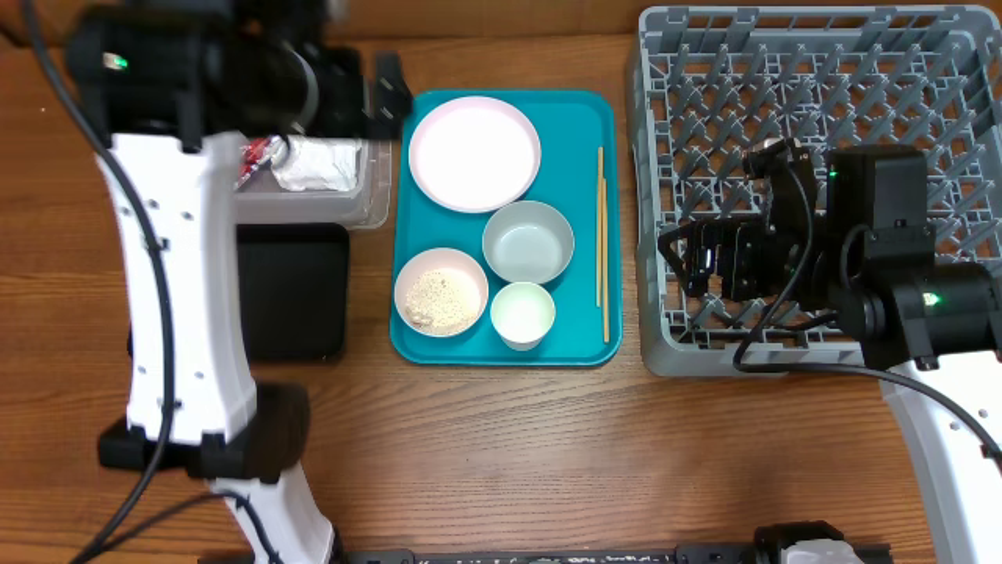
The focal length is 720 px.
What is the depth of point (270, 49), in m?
0.477
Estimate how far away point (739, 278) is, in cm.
59.4
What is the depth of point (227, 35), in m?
0.376
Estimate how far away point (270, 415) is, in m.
0.460
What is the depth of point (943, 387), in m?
0.423
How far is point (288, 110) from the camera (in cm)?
49.2
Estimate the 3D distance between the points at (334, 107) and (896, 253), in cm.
41.1
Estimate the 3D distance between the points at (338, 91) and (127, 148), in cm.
18.3
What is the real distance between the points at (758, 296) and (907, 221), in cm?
14.8
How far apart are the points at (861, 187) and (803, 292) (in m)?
0.102
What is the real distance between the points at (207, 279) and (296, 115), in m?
0.155
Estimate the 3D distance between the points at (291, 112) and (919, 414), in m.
0.452
